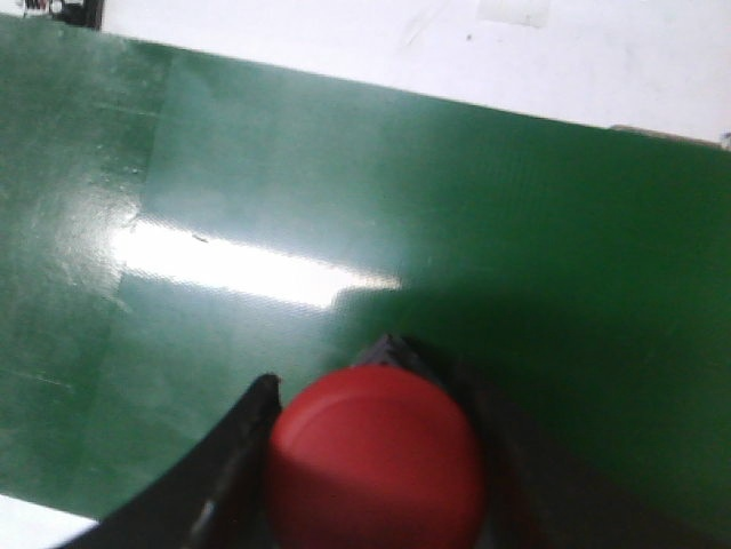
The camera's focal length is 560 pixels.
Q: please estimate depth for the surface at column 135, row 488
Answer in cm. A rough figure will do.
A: 17 centimetres.
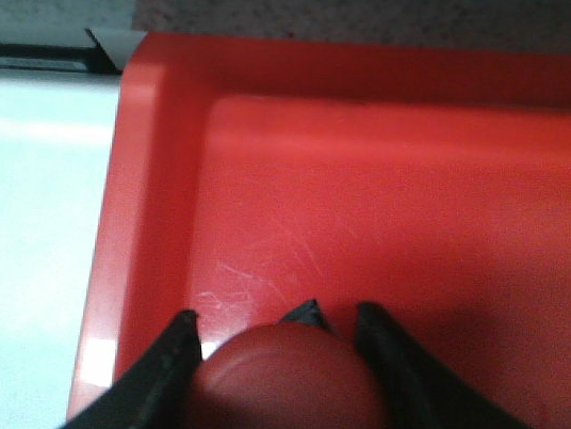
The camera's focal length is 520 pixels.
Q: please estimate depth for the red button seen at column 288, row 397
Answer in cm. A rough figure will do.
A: 9 centimetres.
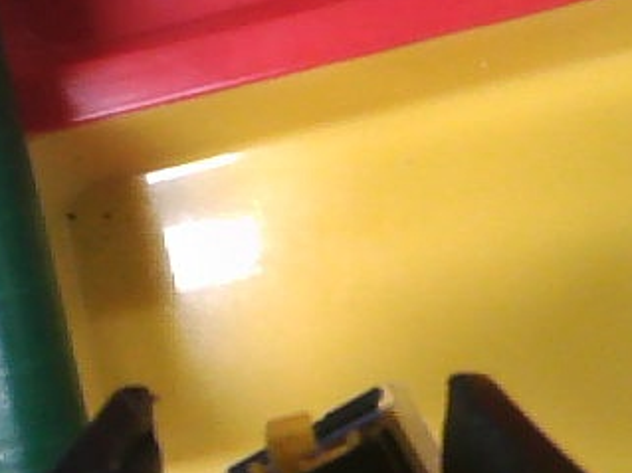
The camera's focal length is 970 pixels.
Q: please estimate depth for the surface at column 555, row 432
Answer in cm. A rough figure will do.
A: 25 centimetres.
